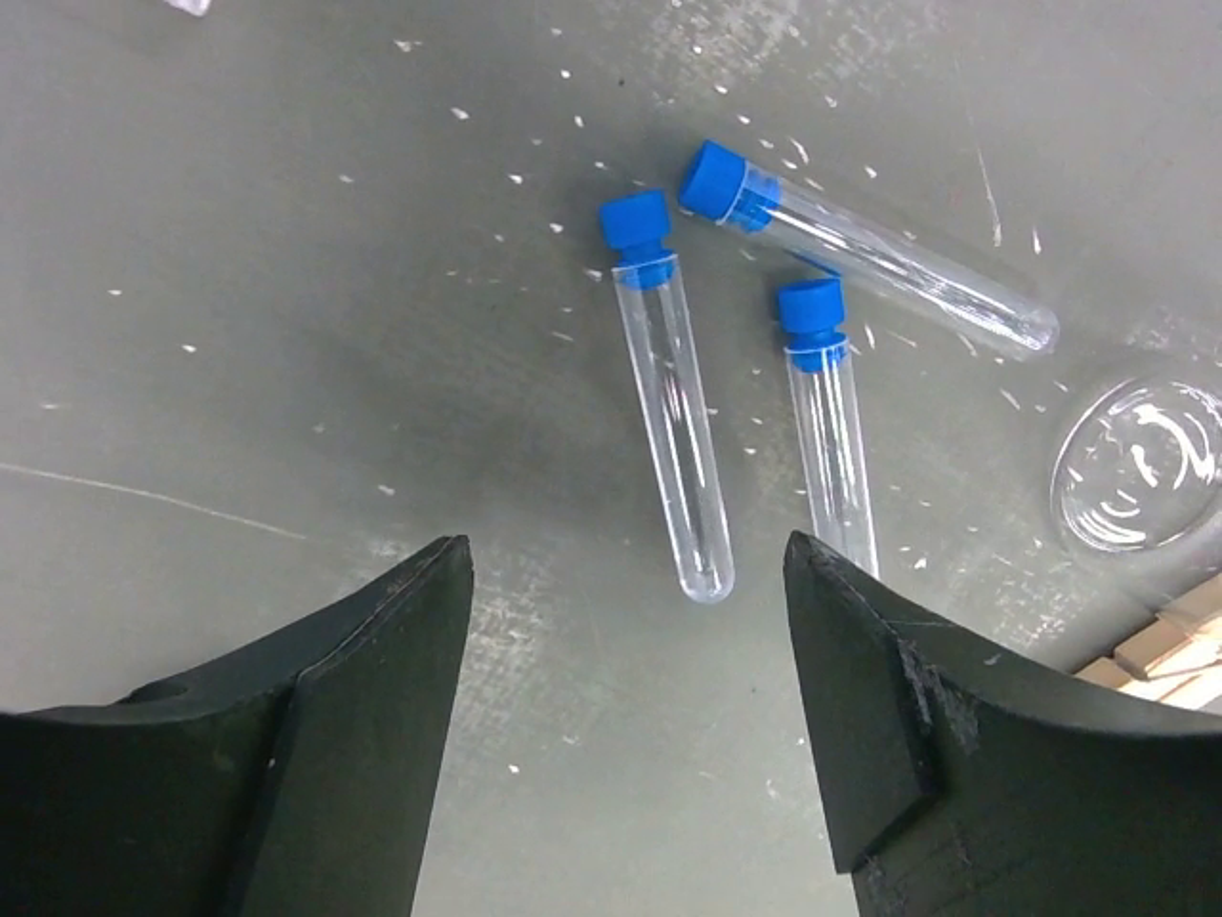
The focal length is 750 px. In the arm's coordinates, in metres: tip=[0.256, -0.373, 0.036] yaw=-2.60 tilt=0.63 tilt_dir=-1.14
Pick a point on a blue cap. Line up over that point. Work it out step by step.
Blue cap: at (812, 304)
Going straight down, the gripper lands at: (619, 523)
Gap right in the image ≈ 0.037 m
Gap up in the image ≈ 0.049 m
Image right, in the arm's axes = (cos(yaw), sin(yaw)) = (cos(-2.60), sin(-2.60)) = (-0.857, -0.516)
Image up, in the arm's axes = (-sin(yaw), cos(yaw)) = (0.516, -0.857)
Move = gap right × image right + gap up × image up = 0.037 × (-0.857, -0.516) + 0.049 × (0.516, -0.857) = (-0.006, -0.061) m
New position = tip + move = (0.256, -0.373) + (-0.006, -0.061) = (0.250, -0.434) m
Length of the move = √((-0.006)² + (-0.061)²) = 0.061 m
Already lined up (within 0.02 m)? 0.061 ≥ 0.02, so no
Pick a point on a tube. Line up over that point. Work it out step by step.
Tube: at (728, 190)
Going straight down, the gripper lands at: (619, 523)
Gap right in the image ≈ 0.020 m
Gap up in the image ≈ 0.070 m
Image right, in the arm's axes = (cos(yaw), sin(yaw)) = (cos(-2.60), sin(-2.60)) = (-0.857, -0.516)
Image up, in the arm's axes = (-sin(yaw), cos(yaw)) = (0.516, -0.857)
Move = gap right × image right + gap up × image up = 0.020 × (-0.857, -0.516) + 0.070 × (0.516, -0.857) = (0.019, -0.070) m
New position = tip + move = (0.256, -0.373) + (0.019, -0.070) = (0.275, -0.443) m
Length of the move = √(0.019² + (-0.070)²) = 0.073 m
Already lined up (within 0.02 m)? 0.073 ≥ 0.02, so no
